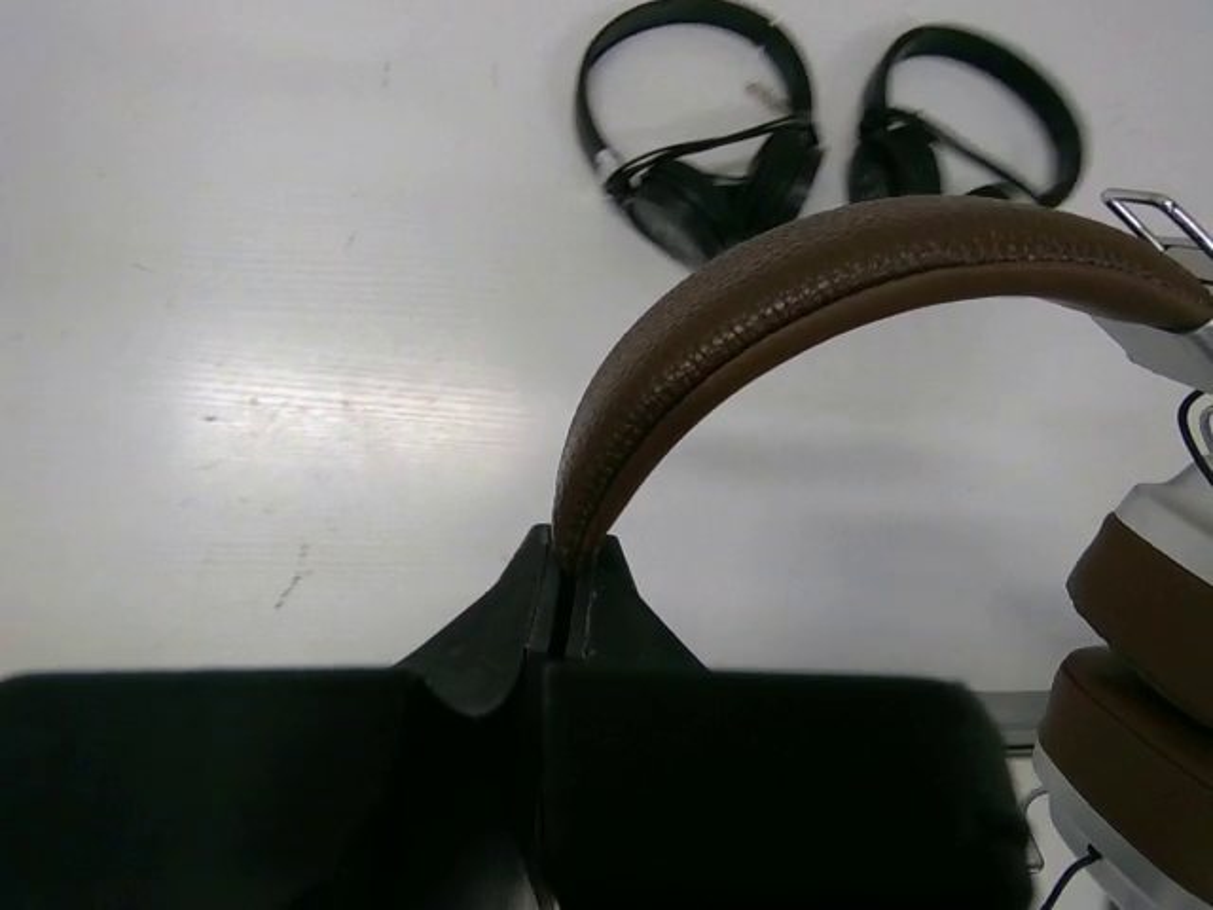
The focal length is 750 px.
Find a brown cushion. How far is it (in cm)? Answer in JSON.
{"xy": [1130, 753], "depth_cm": 15.9}
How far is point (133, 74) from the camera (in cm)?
42.1
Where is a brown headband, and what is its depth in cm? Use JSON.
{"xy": [840, 270], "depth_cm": 10.7}
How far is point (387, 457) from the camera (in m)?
0.440
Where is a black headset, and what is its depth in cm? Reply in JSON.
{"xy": [688, 209], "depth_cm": 41.1}
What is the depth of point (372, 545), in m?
0.438
